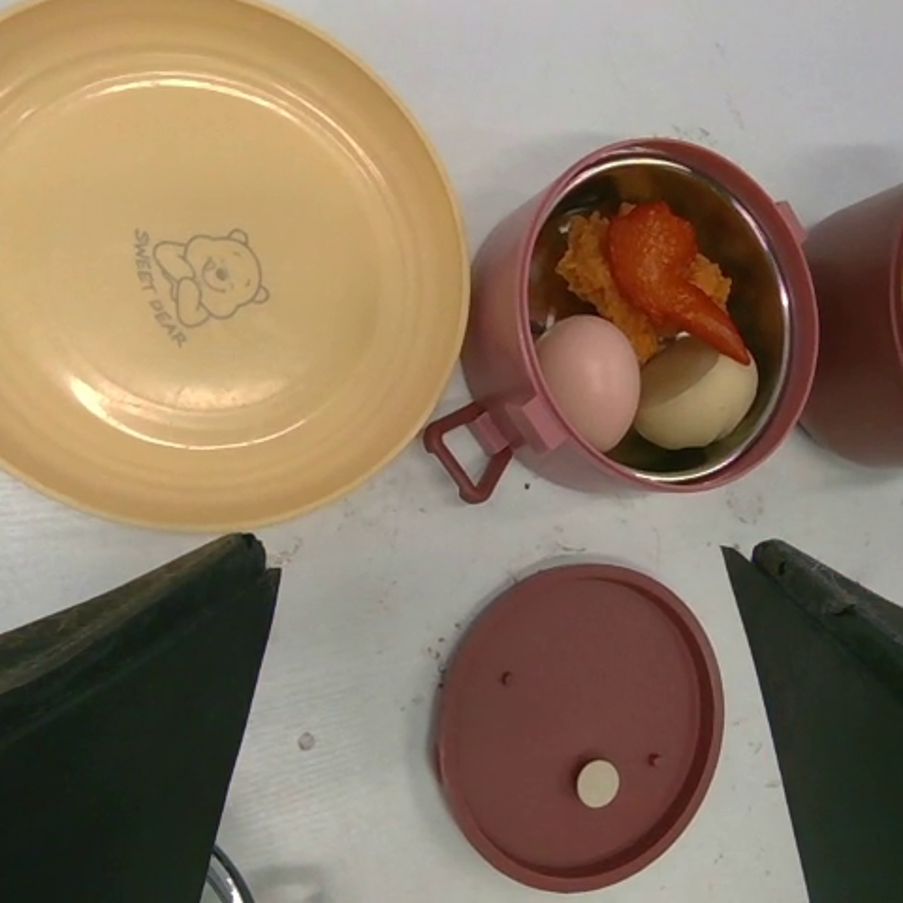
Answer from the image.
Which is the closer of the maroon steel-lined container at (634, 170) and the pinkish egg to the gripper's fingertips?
pinkish egg
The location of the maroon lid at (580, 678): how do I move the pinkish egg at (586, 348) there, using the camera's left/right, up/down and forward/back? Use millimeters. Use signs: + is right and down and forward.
0, 146, 38
